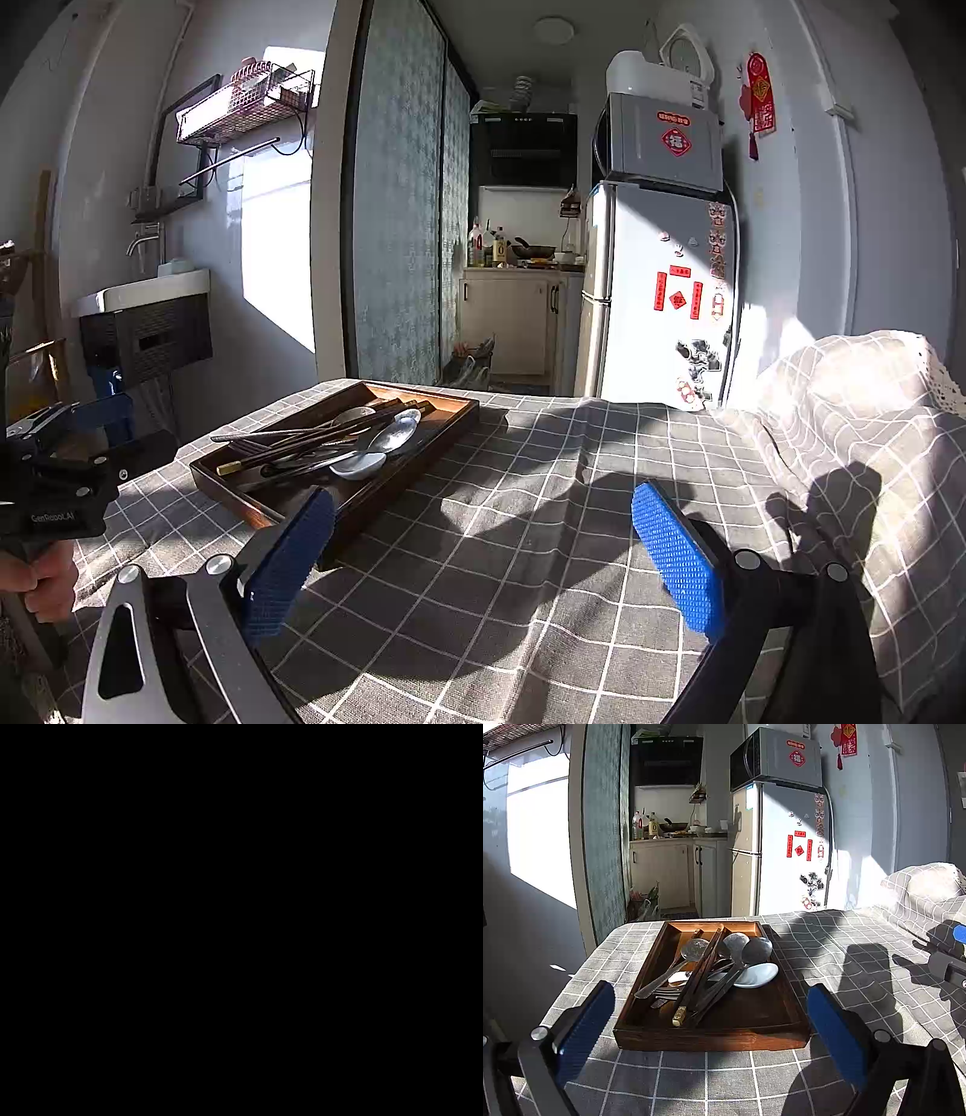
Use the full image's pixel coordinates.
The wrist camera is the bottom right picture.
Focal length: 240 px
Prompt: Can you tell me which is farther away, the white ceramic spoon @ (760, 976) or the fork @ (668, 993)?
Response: the white ceramic spoon

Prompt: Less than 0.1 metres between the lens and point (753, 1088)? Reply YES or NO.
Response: NO

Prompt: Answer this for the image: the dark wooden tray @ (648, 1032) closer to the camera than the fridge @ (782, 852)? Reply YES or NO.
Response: YES

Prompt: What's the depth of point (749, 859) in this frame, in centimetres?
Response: 99.3 centimetres

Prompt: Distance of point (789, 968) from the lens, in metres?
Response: 0.343 metres

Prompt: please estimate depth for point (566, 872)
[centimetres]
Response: 58.1 centimetres

